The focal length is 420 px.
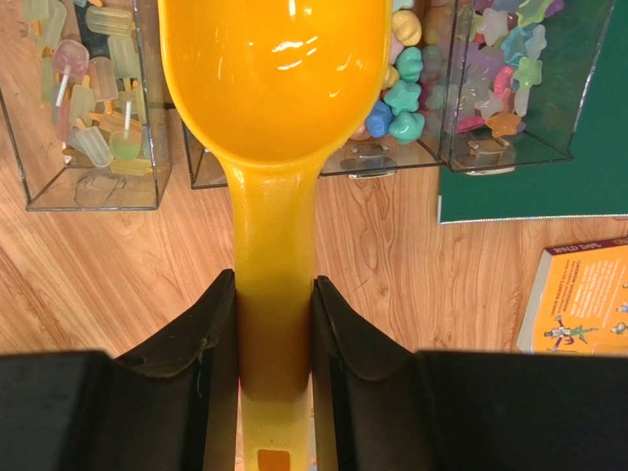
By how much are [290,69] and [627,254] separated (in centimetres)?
43.6

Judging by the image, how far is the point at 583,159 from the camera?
339mm

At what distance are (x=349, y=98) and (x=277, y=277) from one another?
5.1 centimetres

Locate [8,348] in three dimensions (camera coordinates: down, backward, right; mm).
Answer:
(105, -369, -285)

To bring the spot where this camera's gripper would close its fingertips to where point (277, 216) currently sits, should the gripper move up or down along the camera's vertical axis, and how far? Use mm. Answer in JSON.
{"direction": "up", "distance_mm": 22}

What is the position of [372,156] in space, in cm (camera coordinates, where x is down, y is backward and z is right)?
(-5.4, -28.9, 3.9)

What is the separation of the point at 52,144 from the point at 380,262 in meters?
0.283

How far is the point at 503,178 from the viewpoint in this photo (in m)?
0.353

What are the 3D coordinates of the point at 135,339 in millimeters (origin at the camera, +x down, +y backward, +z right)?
(99, -389, -170)

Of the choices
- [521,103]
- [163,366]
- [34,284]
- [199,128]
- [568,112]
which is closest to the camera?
[163,366]

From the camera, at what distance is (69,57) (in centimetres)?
26.0

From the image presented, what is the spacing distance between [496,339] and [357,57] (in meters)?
0.440

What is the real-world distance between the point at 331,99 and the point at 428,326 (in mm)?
377

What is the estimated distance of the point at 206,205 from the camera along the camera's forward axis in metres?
0.333

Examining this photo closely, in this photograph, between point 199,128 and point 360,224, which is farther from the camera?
point 360,224

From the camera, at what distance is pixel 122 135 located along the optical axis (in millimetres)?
284

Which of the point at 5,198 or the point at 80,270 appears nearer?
the point at 5,198

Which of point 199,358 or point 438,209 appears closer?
point 199,358

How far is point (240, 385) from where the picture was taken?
122 millimetres

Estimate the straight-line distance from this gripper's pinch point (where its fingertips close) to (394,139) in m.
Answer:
0.182

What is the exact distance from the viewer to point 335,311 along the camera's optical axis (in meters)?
0.105

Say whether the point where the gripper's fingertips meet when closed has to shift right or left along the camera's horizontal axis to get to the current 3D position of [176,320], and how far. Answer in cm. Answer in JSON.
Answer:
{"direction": "left", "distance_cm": 1.9}

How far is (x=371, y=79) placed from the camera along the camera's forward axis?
0.109 metres

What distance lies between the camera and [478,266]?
417mm

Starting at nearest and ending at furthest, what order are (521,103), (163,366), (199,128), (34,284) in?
(163,366), (199,128), (521,103), (34,284)

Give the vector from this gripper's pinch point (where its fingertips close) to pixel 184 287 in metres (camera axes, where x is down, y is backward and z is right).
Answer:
(0.030, -0.220, -0.103)

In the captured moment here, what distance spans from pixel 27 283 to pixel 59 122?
5.94 inches
